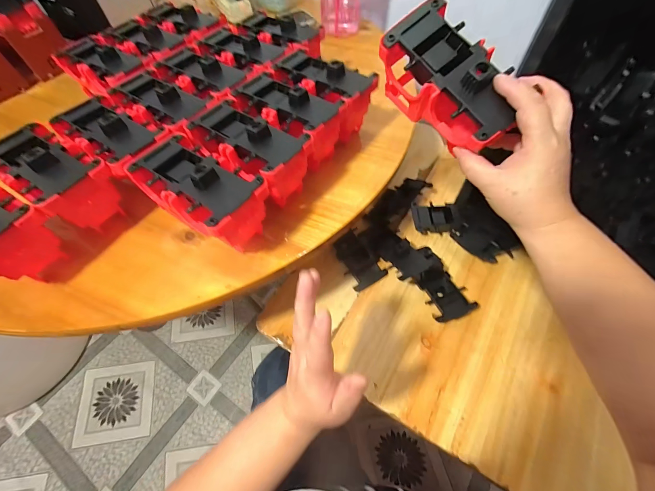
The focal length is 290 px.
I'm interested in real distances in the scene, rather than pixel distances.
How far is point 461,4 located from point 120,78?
0.693m

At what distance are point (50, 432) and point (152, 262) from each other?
98.6cm

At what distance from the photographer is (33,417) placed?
91.4 centimetres

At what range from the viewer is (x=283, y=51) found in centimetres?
45.9

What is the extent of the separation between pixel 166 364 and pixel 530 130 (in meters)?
1.142

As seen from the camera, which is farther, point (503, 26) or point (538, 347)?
point (503, 26)

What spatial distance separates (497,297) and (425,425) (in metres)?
0.247

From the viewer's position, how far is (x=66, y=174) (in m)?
0.341

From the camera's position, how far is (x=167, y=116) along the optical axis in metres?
0.385

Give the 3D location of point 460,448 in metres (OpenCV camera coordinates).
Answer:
(0.182, 0.278, 0.397)

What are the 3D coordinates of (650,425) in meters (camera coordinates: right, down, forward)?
(0.255, 0.142, 0.229)

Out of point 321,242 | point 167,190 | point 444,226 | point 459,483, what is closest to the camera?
point 167,190

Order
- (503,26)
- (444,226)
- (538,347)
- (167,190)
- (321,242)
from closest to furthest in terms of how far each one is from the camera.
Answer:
1. (167,190)
2. (321,242)
3. (538,347)
4. (444,226)
5. (503,26)

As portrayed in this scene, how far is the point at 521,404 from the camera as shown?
0.423m

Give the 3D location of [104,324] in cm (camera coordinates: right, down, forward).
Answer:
(-24.1, 8.6, 31.4)

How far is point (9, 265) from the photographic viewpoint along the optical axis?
306 millimetres

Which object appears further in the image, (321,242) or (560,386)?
(560,386)

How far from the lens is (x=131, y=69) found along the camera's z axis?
0.444 metres

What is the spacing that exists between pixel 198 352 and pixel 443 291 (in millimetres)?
869

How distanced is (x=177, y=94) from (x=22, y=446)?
1.167 meters

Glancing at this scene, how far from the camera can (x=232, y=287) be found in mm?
340

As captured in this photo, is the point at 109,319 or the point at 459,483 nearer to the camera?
the point at 109,319

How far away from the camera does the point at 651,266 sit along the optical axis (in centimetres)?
49.4
